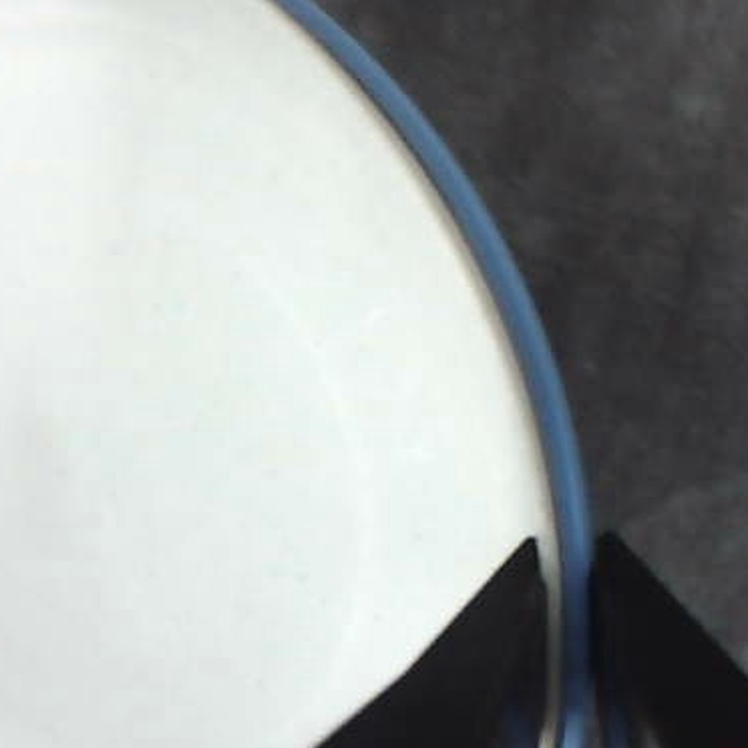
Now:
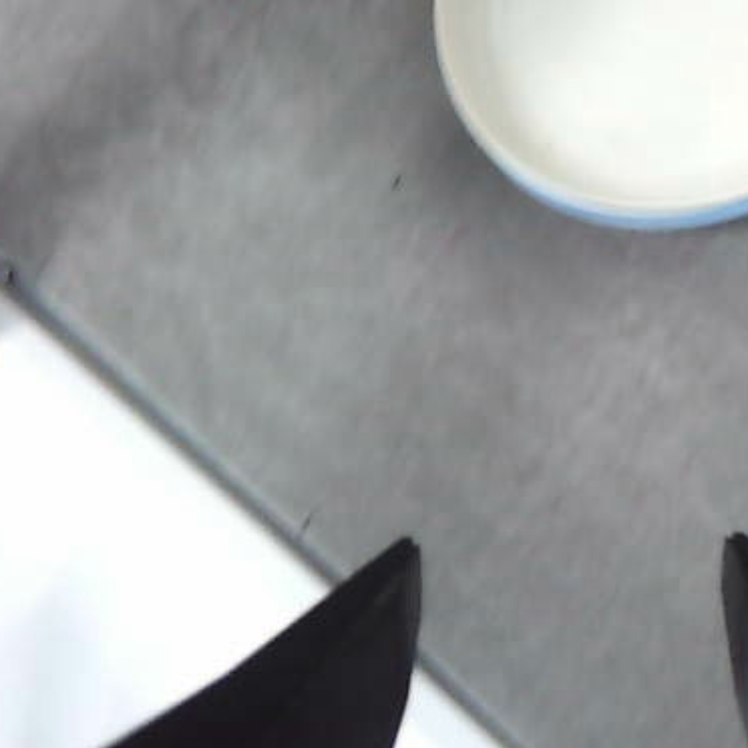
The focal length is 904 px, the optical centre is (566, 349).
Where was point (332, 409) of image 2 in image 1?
out of view
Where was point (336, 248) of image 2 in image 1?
out of view
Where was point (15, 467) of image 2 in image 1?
out of view
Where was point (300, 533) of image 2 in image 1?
out of view
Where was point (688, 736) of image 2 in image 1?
out of view
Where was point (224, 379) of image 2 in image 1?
out of view
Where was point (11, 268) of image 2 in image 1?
out of view
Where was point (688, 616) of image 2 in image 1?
out of view
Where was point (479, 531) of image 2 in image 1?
out of view
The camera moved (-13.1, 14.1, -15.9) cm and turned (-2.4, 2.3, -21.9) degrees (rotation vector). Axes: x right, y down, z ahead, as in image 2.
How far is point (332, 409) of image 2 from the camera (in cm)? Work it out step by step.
In image 1: out of view, so can't triangulate
Depth by eye ≈ 39.7 cm
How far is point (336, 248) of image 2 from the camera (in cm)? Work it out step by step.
In image 1: out of view, so can't triangulate
Depth by eye ≈ 41.8 cm
